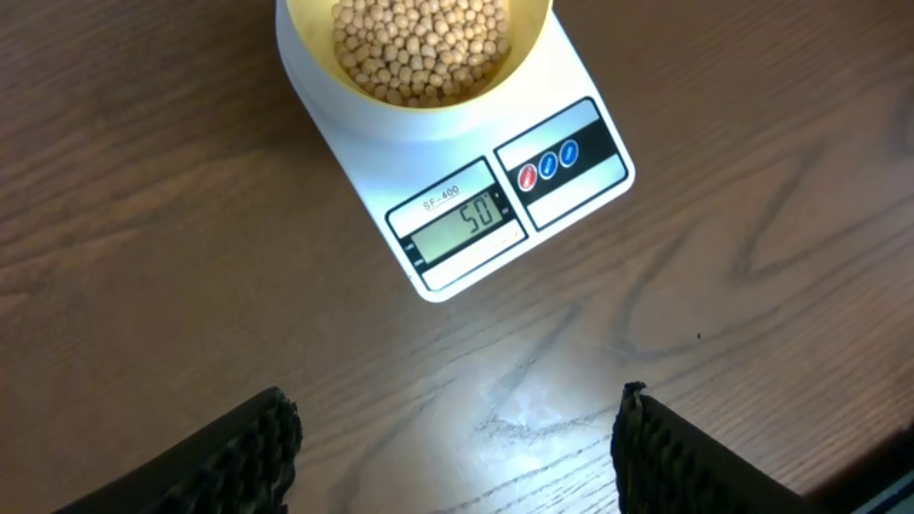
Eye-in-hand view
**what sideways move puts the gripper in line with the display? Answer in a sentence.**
To be in line with the display, the fingertips should slide 9 mm right.

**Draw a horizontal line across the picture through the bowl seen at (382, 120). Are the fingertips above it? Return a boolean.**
False.

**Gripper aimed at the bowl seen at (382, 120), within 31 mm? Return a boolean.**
false

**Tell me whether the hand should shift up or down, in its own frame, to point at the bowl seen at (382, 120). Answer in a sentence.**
In the gripper frame, the vertical direction toward the bowl seen at (382, 120) is up.

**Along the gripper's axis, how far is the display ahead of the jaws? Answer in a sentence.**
The forward offset of the display from the gripper's fingertips along the tool axis is 183 mm.

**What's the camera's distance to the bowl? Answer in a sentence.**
In this image, the depth of the bowl is roughly 218 mm.

